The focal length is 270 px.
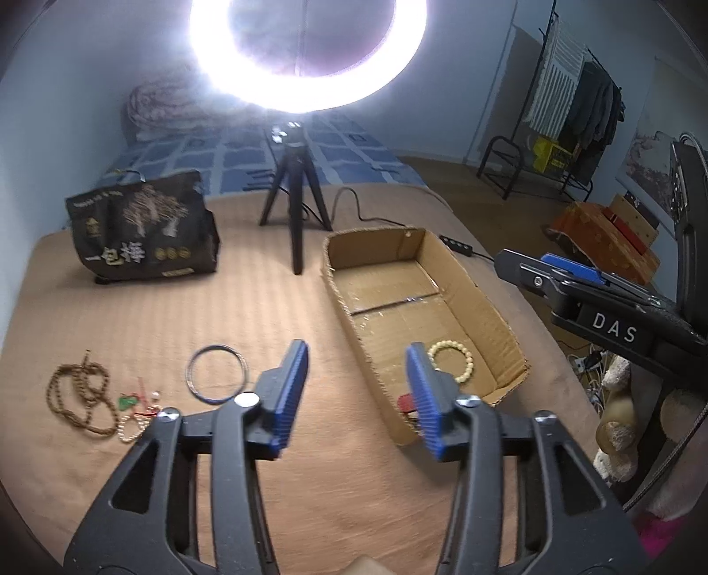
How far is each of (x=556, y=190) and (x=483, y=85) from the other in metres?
1.493

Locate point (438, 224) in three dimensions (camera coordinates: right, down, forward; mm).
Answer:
(175, -115, 548)

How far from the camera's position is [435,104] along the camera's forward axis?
153.0 cm

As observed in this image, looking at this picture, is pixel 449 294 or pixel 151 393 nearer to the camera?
pixel 151 393

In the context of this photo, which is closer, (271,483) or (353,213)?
(271,483)

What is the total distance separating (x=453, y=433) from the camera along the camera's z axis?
0.065 metres

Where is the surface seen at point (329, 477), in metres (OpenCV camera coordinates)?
(-0.024, 0.186, 0.206)

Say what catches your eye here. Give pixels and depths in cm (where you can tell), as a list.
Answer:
- blue bangle [216,374]
- brown bed cover [146,310]: 28.7 cm

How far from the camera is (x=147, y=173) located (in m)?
0.558

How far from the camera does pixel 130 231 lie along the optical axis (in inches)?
10.71

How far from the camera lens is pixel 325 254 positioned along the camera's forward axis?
1.052ft

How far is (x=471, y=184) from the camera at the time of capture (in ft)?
5.442

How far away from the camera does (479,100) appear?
60.97 inches

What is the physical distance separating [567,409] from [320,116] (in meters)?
1.368

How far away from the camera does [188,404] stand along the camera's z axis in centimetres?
22.5

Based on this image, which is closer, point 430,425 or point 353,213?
point 430,425

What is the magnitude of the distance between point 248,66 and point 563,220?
1.723 m

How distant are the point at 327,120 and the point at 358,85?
94.1cm
